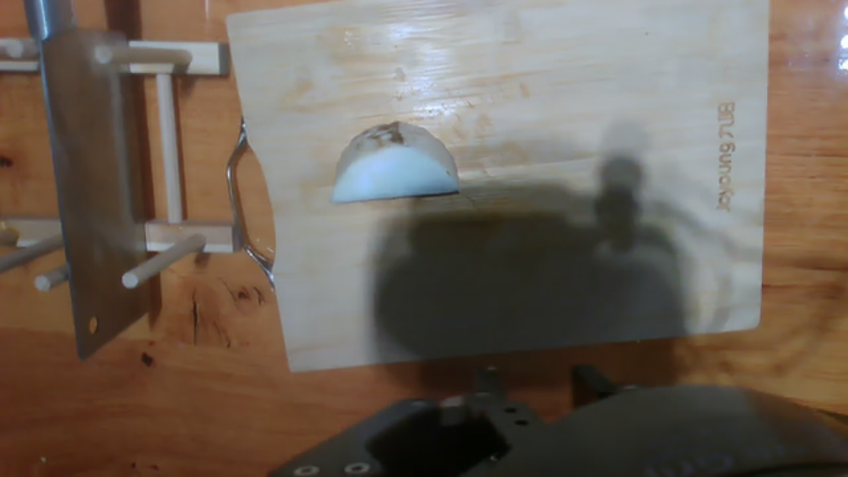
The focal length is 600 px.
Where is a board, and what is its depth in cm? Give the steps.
Pixel: (587, 98)
Edge pixels: (270, 190), (765, 145)
Apparent span = sqrt((765 - 270)**2 + (190 - 145)**2) = 497 px
Actual span ~ 32.4 cm
Distance = focal length * actual span / apparent span = 600 * 32.4 / 497 = 39.1 cm
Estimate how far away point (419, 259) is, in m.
0.408
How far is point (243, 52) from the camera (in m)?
0.374
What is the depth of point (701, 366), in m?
0.431
